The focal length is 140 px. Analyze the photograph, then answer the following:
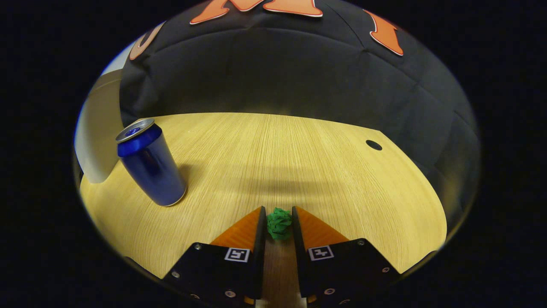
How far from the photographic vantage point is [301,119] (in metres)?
0.394

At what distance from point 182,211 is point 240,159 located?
0.135 metres

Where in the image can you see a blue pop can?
[149, 169]

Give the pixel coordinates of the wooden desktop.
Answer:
(299, 162)

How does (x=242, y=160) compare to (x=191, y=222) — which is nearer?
(x=191, y=222)

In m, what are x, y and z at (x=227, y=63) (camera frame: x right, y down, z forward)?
(-0.121, -0.284, 0.263)

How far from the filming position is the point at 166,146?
115mm

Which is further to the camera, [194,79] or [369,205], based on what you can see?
[194,79]

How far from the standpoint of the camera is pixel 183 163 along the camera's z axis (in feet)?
0.667

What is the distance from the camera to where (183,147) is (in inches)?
9.41

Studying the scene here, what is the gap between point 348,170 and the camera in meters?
0.229

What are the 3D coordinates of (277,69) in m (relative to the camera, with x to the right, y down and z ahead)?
(0.009, -0.261, 0.286)

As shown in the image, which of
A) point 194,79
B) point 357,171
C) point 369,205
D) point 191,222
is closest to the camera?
point 191,222

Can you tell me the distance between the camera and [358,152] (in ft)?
0.921

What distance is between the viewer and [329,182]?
20.2cm

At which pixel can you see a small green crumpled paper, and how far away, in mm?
[279,223], 123 mm

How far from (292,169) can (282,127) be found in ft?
0.535

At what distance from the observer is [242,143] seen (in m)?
0.268

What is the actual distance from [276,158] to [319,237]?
0.558 feet

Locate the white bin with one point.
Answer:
[98,132]

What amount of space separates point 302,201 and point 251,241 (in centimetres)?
10.6
